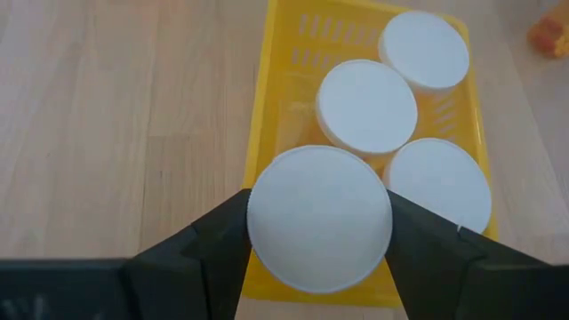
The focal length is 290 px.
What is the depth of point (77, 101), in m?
0.17
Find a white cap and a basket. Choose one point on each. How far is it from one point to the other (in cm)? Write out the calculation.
White cap: pixel (318, 209), depth ≈ 8.9 cm
Basket: pixel (323, 32), depth ≈ 16.9 cm
Offset in the image plane ≈ 9.1 cm
Depth offset = 16.9 - 8.9 = 8.0 cm
Straight-line distance = √(offset in the image plane² + depth offset²) = √(9.1² + 8.0²) = 12.1 cm
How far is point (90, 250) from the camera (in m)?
0.15
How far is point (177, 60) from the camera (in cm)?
19.1
